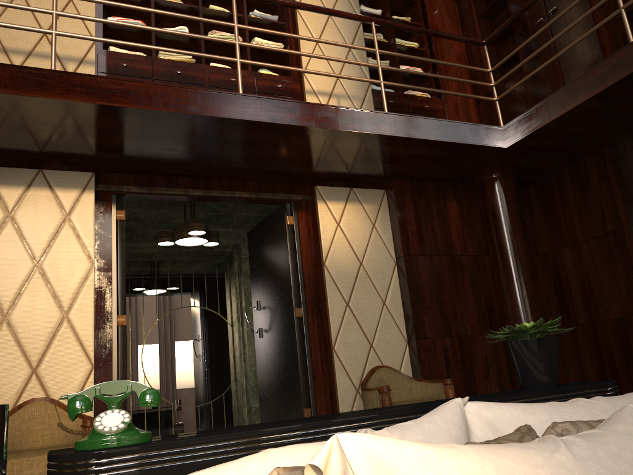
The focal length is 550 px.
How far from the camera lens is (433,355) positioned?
3887mm

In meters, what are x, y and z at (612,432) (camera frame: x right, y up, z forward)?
(0.39, -0.25, 0.72)

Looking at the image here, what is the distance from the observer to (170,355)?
16.8 feet

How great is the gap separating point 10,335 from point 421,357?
257 cm

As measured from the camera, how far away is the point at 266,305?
4.28m

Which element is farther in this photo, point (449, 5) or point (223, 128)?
point (449, 5)

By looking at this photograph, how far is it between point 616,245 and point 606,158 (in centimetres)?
65

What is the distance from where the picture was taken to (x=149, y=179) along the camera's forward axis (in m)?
3.65

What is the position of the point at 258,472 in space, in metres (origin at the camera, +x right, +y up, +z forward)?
(-0.09, -0.38, 0.89)

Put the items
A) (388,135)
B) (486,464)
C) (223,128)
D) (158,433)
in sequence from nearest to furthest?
(486,464)
(223,128)
(388,135)
(158,433)

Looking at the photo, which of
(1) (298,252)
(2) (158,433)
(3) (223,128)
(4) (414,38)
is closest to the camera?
(3) (223,128)

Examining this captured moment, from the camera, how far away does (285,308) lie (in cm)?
397

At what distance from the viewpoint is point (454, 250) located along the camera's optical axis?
4.23 metres

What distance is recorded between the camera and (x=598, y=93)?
318 centimetres

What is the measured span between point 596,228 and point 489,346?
46.6 inches

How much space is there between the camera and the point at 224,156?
3493 mm

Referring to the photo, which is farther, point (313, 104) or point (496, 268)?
point (496, 268)

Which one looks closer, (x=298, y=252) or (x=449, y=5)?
(x=298, y=252)

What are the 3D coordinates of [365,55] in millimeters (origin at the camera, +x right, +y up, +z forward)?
(408, 1511, 4550)

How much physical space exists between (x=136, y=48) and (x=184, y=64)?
505 millimetres

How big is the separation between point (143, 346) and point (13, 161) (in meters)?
2.32

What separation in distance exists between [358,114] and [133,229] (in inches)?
102

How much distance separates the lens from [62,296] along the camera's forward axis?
123 inches
